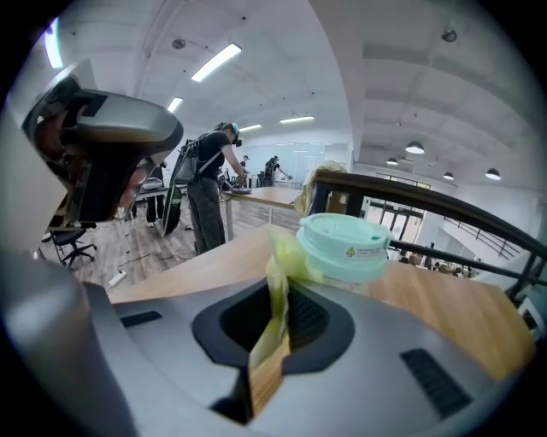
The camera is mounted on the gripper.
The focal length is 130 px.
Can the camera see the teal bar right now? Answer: No.
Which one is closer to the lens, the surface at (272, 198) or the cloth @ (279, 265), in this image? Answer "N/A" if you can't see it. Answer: The cloth @ (279, 265).
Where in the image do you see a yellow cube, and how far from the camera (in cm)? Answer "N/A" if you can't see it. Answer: N/A
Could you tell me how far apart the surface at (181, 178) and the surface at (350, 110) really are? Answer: 253.2 centimetres.
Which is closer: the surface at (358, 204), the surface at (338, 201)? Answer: The surface at (358, 204).
